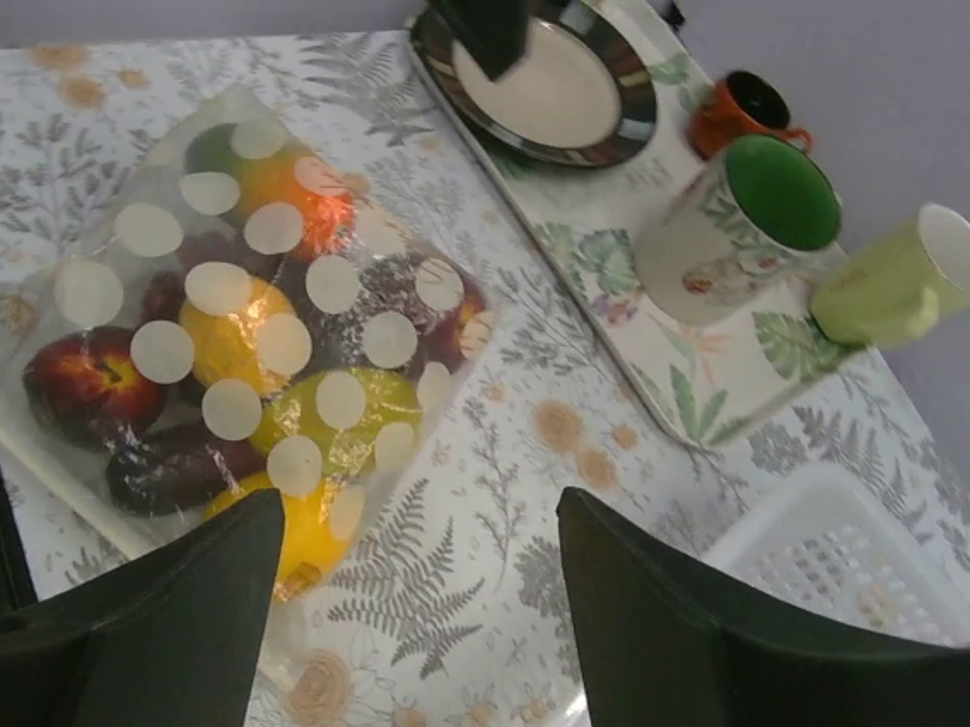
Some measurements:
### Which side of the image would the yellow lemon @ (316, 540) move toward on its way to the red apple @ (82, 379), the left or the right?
left

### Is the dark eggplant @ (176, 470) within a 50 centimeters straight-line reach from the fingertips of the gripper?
yes

